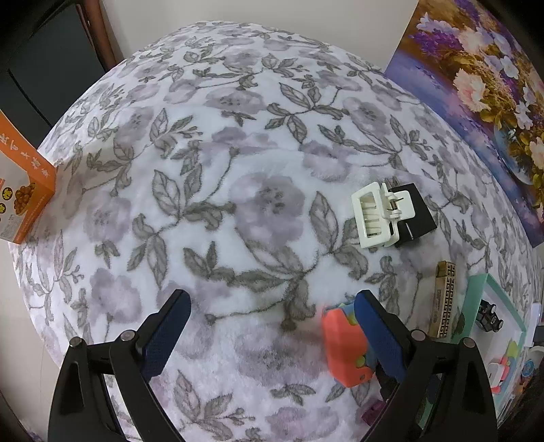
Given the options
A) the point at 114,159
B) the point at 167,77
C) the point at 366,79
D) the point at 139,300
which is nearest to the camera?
the point at 139,300

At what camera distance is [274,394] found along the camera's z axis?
136 millimetres

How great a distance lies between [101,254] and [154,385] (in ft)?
0.441

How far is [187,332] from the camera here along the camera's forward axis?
14.6cm

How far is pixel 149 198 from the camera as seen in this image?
0.173m

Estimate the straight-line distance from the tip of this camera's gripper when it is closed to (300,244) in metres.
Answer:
0.053

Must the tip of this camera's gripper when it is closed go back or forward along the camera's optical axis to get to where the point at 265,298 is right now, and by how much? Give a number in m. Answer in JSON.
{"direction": "forward", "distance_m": 0.027}

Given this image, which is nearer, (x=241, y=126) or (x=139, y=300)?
(x=139, y=300)

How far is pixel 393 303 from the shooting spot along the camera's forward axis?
0.162m

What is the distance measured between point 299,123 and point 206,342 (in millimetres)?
232

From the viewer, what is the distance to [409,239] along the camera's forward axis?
0.496 ft

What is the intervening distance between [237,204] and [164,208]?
0.225ft

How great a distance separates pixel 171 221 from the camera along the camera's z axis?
169 millimetres

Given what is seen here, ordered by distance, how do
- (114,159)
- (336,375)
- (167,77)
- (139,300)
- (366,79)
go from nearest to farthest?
(336,375)
(139,300)
(114,159)
(167,77)
(366,79)

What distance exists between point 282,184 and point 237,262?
0.078 meters

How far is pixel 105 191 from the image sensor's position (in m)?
0.173

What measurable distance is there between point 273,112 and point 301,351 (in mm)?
240

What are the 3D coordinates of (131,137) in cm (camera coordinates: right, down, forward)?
(-16.9, -11.6, 19.2)

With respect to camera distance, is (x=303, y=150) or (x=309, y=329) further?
(x=303, y=150)

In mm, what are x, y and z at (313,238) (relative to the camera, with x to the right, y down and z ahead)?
(35, 4, 172)

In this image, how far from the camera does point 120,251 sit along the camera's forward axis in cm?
15.8

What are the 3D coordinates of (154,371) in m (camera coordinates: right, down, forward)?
(-0.048, 0.057, 0.063)

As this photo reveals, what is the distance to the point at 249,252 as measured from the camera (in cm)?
16.6

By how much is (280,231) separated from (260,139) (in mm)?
98

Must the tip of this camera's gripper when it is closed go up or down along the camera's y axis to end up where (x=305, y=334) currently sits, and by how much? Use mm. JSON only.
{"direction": "down", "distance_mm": 46}

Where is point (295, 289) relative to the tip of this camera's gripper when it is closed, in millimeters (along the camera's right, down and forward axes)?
(20, 10, 30)

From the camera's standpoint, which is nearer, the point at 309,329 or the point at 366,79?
the point at 309,329
